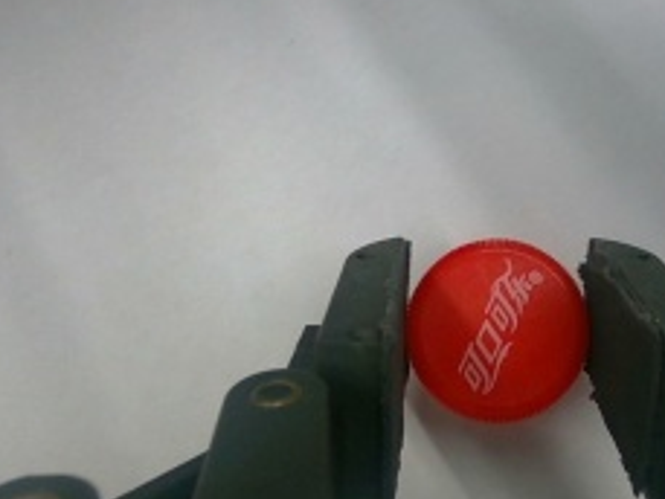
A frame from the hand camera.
### How far from the camera would you say pixel (152, 462) is? I need it in mm.
120 mm

### How far from the camera would you say pixel (190, 114) is? I need it in mm.
141 mm

### How far from the camera would you say pixel (166, 425) is? I need it in mm.
121 mm

### How far from the camera would you say pixel (396, 195) is? I need it in mm.
124 mm

### How far from the camera would you say pixel (637, 462) is? I need it in mm.
71 mm

### How far from the camera would you say pixel (65, 146) is? I need it in mm.
145 mm

### What's the camera's distance to pixel (294, 233)? I need it in mm.
127 mm

